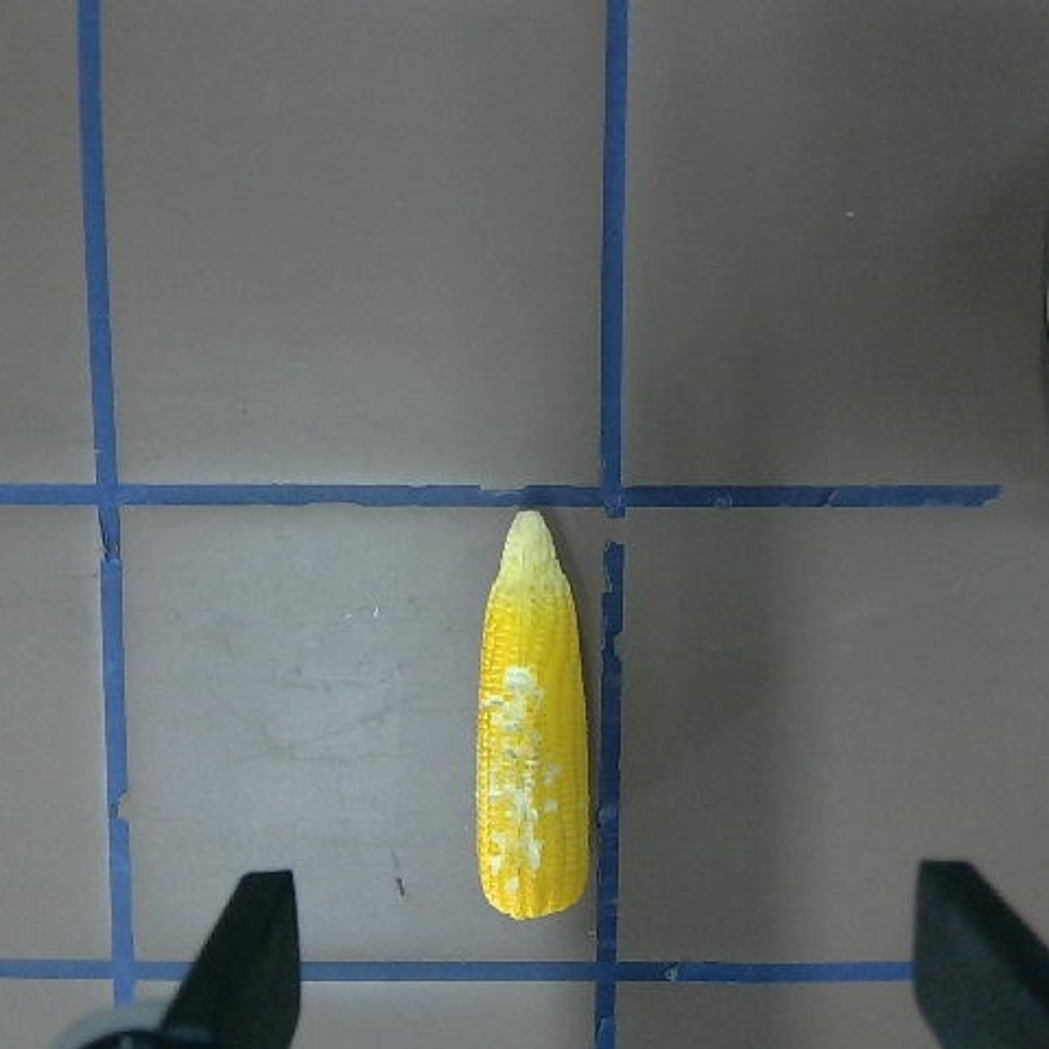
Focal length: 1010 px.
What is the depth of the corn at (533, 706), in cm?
45.5
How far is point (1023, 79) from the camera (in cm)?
46.3
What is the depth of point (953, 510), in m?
0.48
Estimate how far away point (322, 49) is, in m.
0.46
